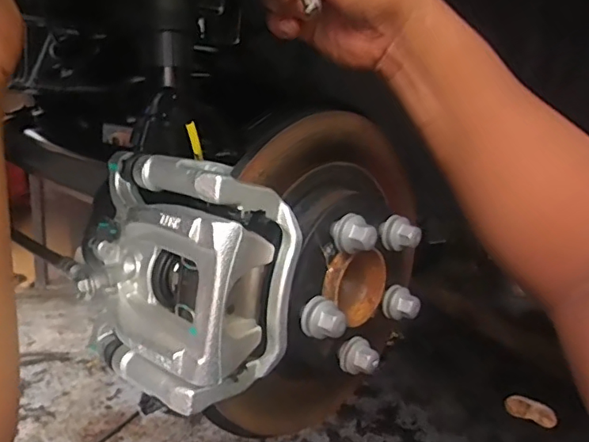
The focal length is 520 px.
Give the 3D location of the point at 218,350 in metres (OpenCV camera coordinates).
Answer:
(-0.044, 0.075, 0.304)

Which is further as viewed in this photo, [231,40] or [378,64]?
[231,40]

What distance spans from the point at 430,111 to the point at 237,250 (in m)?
0.173

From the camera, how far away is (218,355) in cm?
30.5

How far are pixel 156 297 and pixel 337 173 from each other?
0.172 m

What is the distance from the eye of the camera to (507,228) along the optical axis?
1.233ft

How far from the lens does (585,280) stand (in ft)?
1.153

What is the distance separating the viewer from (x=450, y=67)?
1.150 feet

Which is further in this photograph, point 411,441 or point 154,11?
point 411,441

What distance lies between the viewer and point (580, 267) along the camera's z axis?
353mm

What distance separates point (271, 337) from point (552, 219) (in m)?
0.209

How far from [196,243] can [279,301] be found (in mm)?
73

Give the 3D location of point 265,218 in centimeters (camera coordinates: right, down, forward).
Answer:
(-1.9, -0.2, 33.7)

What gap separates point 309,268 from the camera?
1.224 ft

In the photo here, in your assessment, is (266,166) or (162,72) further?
(162,72)

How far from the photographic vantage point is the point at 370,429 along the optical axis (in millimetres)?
2671

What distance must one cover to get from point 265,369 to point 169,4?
344 mm

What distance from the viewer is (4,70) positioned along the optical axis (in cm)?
28.4

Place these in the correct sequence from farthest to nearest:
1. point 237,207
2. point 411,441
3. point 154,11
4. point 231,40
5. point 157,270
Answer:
point 411,441 > point 231,40 > point 154,11 > point 157,270 > point 237,207

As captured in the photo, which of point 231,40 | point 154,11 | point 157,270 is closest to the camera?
point 157,270

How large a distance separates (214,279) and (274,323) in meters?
0.068

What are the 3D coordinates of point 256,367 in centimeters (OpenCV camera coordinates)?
(-2.6, 9.9, 35.4)

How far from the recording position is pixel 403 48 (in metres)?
0.351
